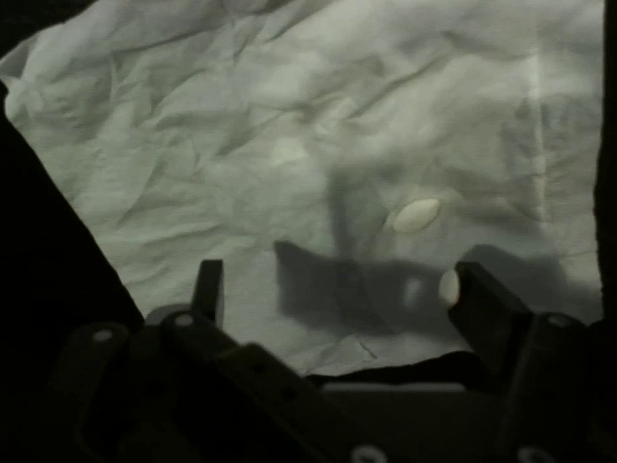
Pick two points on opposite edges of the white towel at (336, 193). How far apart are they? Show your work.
True size ≈ 21.3 cm
Opposite edges: (62, 193), (592, 193)
Size in the image = 592 - 62 = 530 px
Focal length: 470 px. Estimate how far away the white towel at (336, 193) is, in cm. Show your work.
Depth = focal length × true size / size in the image = 470 × 21.3 / 530 = 18.9 cm
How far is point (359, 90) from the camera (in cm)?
16.6
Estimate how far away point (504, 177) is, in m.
0.180
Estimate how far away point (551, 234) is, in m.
0.193
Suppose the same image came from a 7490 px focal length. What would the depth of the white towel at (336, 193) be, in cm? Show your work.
Depth = focal length × true size / size in the image = 7490 × 21.3 / 530 = 301.0 cm
